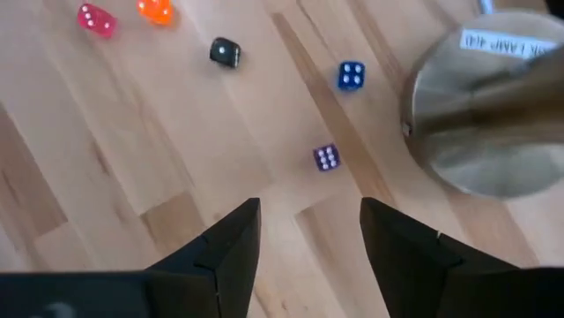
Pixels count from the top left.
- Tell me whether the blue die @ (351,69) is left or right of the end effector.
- right
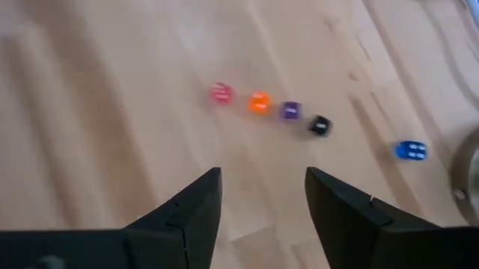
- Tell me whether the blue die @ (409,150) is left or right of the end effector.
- right
